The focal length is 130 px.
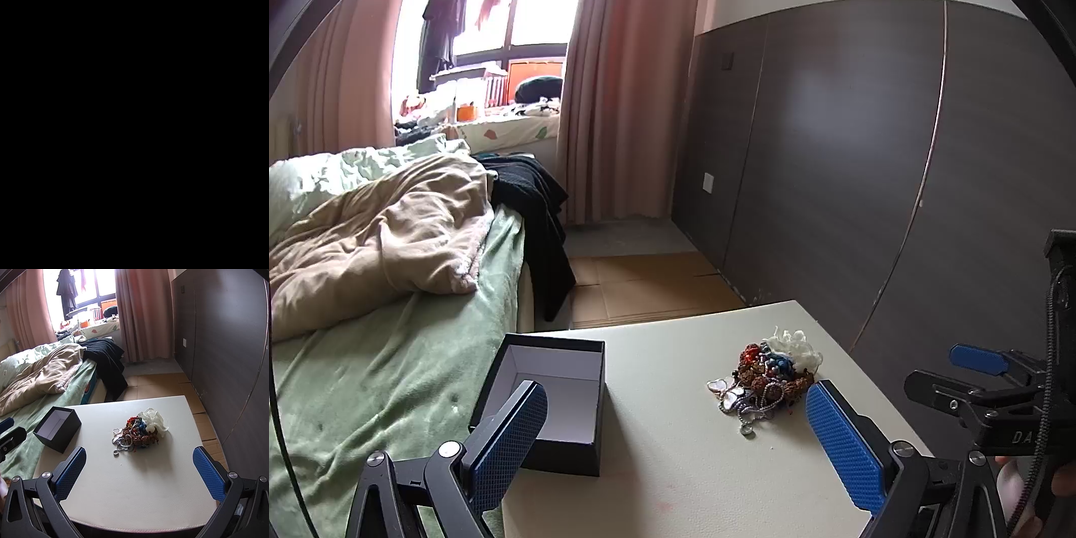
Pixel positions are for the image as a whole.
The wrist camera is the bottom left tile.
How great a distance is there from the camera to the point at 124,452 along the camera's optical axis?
27.1 cm

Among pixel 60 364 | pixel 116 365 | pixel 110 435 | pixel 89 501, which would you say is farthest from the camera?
pixel 116 365

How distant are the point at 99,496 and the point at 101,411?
0.825ft

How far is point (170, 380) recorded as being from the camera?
1290 millimetres

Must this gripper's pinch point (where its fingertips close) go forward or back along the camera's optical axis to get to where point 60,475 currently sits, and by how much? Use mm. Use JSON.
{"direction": "back", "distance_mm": 62}

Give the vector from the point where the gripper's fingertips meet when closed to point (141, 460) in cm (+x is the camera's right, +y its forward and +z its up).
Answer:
(0.8, 12.4, -7.5)

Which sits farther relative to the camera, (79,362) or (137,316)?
(137,316)

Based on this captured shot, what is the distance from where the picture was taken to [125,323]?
1331 millimetres

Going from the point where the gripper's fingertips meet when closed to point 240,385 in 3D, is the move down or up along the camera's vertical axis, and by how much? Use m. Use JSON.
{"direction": "up", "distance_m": 0.144}

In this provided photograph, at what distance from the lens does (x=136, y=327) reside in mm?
1369

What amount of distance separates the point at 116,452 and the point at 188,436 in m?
0.17

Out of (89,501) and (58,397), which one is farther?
(58,397)

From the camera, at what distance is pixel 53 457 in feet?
0.90

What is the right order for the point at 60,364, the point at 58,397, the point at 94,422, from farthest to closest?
the point at 60,364
the point at 58,397
the point at 94,422

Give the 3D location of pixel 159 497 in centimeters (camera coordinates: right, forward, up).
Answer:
(4.5, 18.2, -16.9)

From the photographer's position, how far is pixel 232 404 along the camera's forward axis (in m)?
0.54

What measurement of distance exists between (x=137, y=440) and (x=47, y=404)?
1.511 ft

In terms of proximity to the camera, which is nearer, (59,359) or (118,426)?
(118,426)

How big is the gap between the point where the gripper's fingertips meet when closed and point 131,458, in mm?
151

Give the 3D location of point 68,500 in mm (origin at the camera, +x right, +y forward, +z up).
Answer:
(-144, 183, -202)

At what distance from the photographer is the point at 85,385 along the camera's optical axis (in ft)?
2.19

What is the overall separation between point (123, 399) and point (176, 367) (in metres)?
0.84

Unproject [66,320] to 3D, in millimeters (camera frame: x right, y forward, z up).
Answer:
(-1203, 1637, 1472)

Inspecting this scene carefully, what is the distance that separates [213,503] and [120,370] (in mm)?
1246

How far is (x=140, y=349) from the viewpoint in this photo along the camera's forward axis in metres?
1.56

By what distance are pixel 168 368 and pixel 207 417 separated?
2.799ft

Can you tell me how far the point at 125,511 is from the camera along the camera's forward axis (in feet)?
0.55
